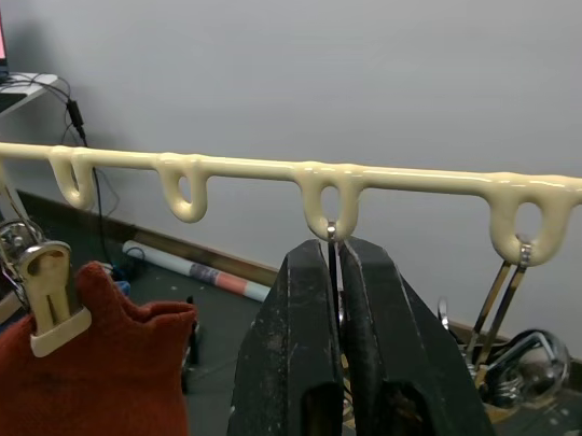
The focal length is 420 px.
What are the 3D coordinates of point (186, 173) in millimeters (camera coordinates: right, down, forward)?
(-29, -12, 117)

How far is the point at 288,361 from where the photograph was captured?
2.46 inches

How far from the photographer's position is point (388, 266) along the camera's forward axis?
0.270 ft

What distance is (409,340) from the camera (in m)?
0.07

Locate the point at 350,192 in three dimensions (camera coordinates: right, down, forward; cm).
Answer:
(1.5, -0.6, 10.2)

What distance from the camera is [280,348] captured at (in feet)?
0.22

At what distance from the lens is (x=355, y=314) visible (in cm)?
7.4

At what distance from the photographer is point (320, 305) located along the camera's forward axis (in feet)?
0.23

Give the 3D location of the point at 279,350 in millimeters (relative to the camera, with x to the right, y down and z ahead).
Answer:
(-2, 21, 66)

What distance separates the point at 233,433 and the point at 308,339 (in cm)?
1.7

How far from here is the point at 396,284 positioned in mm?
77

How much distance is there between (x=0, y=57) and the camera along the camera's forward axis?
94.9 centimetres

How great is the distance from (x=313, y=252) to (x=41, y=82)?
106.1 cm

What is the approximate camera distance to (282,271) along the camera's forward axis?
0.269 feet
